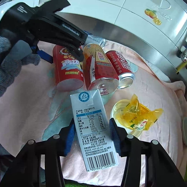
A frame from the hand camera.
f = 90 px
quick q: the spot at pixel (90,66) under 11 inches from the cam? Yep
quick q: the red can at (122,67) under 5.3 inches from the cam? Nope
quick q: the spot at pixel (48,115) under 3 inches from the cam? Nope
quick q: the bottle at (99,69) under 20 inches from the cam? Yep
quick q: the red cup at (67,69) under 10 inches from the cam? Yep
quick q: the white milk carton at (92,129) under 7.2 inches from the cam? Yep
